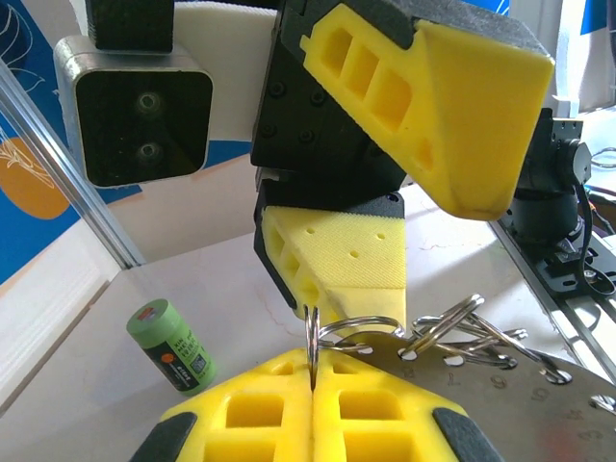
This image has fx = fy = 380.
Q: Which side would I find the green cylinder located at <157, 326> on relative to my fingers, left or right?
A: left
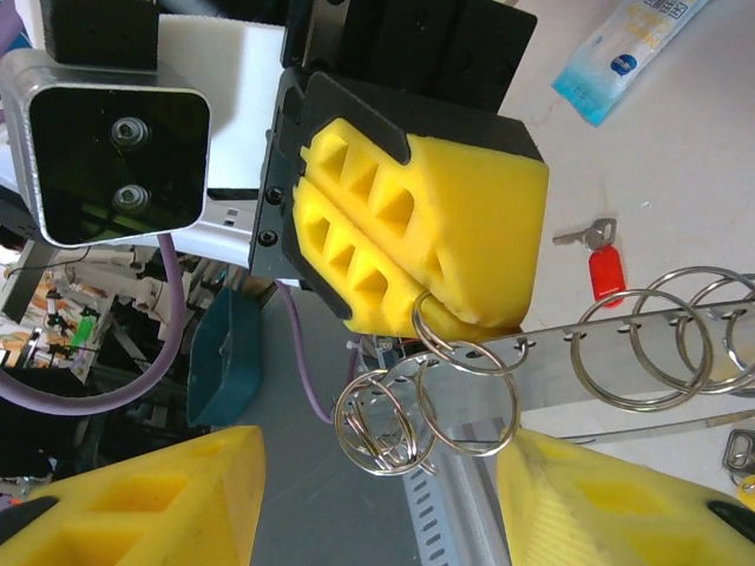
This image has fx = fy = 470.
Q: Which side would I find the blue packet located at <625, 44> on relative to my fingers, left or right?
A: right
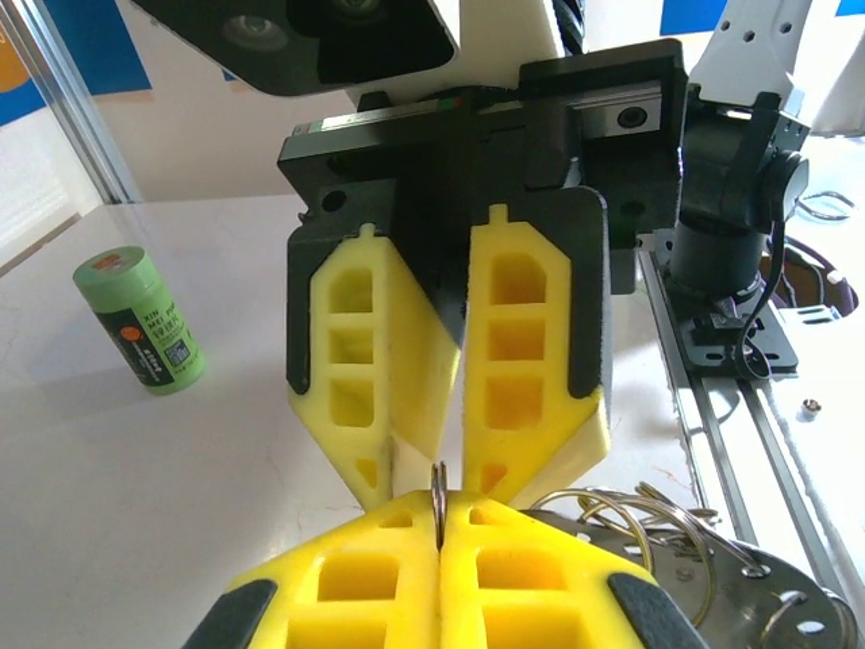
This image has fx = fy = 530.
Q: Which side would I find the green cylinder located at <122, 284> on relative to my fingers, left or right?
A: left
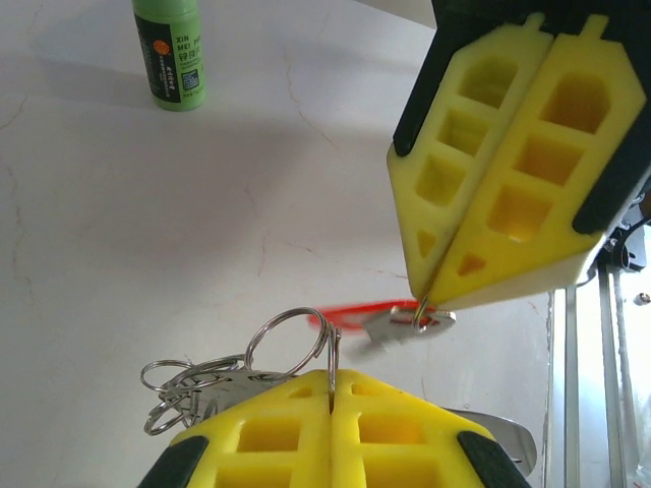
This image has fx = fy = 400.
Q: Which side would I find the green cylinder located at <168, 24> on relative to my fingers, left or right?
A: left
